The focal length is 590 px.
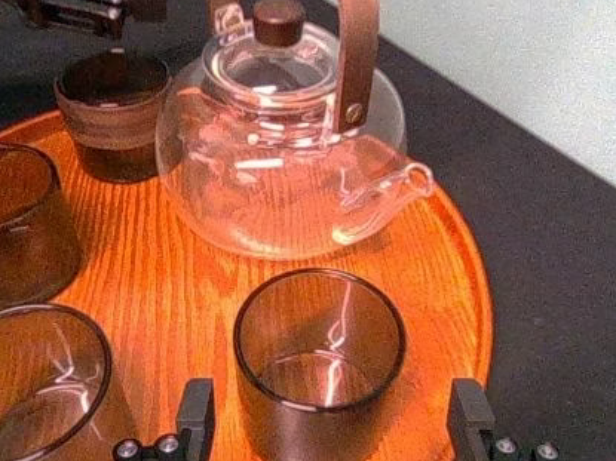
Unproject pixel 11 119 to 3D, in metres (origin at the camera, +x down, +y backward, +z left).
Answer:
(-0.081, -0.423, 0.216)

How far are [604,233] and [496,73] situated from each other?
159mm

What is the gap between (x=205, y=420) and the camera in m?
0.165

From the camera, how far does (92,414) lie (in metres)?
0.196

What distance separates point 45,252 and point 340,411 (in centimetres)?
17.2

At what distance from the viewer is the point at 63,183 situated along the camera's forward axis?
0.371 meters

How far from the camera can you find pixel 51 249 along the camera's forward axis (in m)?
0.288

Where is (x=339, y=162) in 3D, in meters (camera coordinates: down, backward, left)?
(-0.033, -0.283, -0.015)

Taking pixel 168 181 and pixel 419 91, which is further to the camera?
pixel 419 91

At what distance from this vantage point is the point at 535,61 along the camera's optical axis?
0.412 m

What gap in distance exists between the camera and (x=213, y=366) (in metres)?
0.278

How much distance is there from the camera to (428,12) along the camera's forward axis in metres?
0.480

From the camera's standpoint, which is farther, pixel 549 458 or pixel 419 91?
pixel 419 91

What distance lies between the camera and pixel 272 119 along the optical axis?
281mm

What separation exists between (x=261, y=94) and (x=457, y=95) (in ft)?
0.751

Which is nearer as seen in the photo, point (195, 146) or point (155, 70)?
point (195, 146)

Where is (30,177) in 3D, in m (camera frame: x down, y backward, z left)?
(-0.028, -0.308, 0.147)

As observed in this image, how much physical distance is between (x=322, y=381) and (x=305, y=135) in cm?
11.6

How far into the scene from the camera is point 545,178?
1.273 ft

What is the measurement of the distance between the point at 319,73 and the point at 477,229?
13.9 cm

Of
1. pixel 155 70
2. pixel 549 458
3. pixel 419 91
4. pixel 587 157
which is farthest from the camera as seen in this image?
pixel 419 91

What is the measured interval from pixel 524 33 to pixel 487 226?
0.508 feet

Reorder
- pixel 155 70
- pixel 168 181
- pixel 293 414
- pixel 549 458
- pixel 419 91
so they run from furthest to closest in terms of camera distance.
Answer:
pixel 419 91, pixel 155 70, pixel 168 181, pixel 293 414, pixel 549 458
